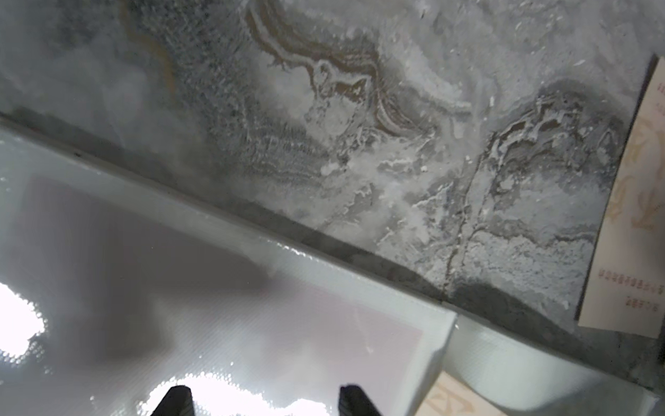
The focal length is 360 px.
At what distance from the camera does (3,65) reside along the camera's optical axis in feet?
0.26

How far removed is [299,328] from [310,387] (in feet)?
0.07

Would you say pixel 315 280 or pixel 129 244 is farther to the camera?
pixel 315 280

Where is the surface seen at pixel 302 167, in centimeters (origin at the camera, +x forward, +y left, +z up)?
(12.8, 1.2, 1.4)

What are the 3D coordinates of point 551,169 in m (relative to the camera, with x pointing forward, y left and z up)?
(0.200, -0.106, 0.018)

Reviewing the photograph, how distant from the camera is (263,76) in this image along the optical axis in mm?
116

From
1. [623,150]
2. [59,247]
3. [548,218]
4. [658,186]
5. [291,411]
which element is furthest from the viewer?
[658,186]

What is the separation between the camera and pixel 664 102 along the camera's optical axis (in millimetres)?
242

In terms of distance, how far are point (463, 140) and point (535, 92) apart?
0.05 meters

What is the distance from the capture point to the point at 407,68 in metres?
0.15

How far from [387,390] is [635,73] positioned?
0.684 feet

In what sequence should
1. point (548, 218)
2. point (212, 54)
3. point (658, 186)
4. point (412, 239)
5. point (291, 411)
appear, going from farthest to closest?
point (658, 186), point (548, 218), point (412, 239), point (291, 411), point (212, 54)

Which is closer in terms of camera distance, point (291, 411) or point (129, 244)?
point (129, 244)

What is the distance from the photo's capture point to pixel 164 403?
8.0cm

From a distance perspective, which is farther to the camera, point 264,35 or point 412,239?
point 412,239

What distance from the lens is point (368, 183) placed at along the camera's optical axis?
0.14 meters

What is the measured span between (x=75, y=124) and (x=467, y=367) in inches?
6.59

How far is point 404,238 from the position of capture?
15.7 centimetres

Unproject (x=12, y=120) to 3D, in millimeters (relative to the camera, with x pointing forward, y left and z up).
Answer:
(82, 86, 22)

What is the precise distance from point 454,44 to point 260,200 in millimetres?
101

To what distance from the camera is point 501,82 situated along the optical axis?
173mm

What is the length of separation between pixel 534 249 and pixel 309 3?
0.16 metres

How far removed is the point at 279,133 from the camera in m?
0.12
